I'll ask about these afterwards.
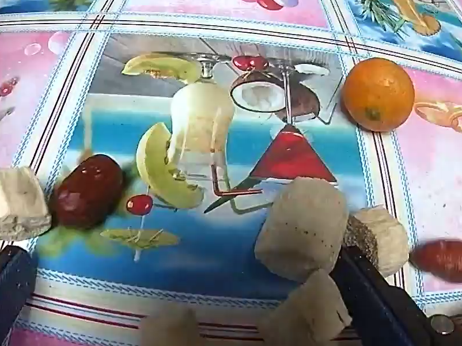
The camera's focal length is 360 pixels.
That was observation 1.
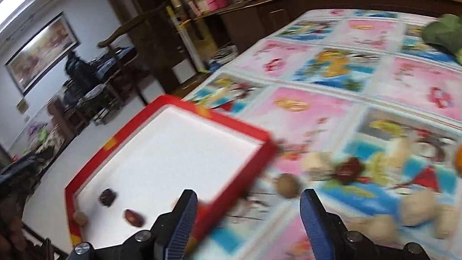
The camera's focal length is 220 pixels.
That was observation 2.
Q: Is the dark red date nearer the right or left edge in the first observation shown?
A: left
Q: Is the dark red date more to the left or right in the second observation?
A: right
